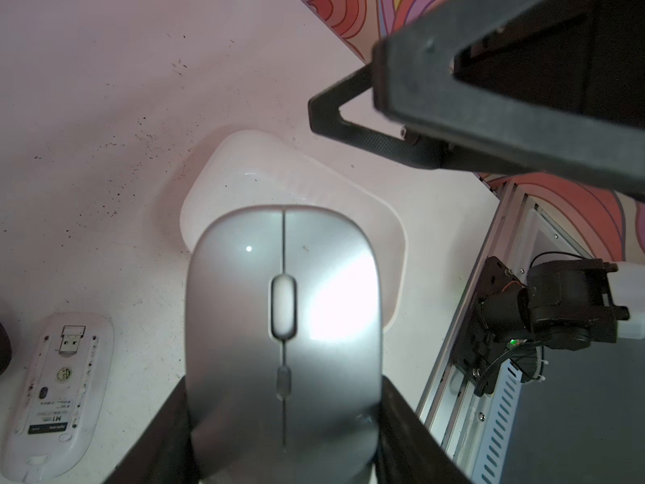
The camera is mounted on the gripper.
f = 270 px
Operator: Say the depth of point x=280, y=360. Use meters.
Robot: 0.073 m
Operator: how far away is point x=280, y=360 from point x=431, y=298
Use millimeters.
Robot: 384 mm
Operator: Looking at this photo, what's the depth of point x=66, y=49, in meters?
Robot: 0.306 m
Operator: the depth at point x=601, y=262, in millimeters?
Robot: 328 mm
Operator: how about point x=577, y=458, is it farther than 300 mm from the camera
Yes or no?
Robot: yes
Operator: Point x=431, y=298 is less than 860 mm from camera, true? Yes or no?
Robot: yes
